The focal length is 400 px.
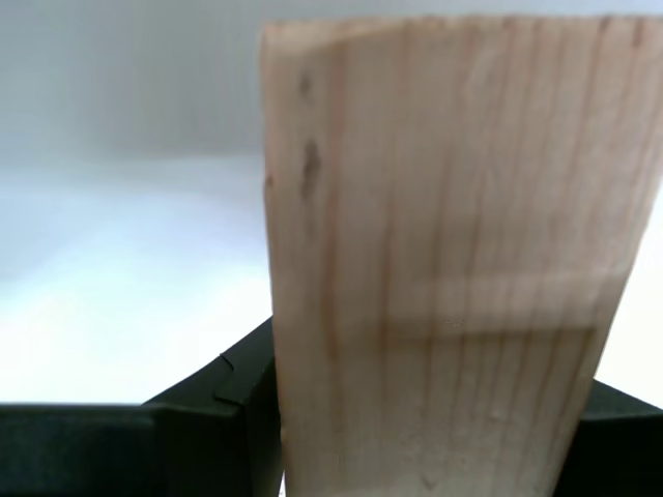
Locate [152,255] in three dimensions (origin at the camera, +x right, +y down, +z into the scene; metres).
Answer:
(-0.077, 0.001, 0.166)

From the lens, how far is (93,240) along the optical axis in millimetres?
161

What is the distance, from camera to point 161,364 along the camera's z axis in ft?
0.616

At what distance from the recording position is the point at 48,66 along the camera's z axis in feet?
0.422

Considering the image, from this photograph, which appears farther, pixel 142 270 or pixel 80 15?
pixel 142 270

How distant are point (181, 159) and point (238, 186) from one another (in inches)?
0.90

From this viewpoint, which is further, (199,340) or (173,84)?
(199,340)

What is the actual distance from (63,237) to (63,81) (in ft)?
0.199

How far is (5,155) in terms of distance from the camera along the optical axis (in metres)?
0.139

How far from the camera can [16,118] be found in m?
0.134

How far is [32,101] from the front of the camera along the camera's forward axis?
13.2 cm

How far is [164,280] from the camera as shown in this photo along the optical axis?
0.557ft

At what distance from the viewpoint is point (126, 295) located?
0.568ft

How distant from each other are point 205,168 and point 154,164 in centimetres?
1.9

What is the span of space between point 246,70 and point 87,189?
7.6 centimetres

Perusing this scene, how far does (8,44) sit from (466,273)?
158 mm

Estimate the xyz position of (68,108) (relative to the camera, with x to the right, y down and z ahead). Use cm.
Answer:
(-9.1, -4.9, 13.4)

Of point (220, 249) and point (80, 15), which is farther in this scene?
point (220, 249)

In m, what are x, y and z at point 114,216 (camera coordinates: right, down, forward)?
(-0.089, -0.015, 0.157)

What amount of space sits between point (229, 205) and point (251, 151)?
0.023 metres

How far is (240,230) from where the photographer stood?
0.160 meters
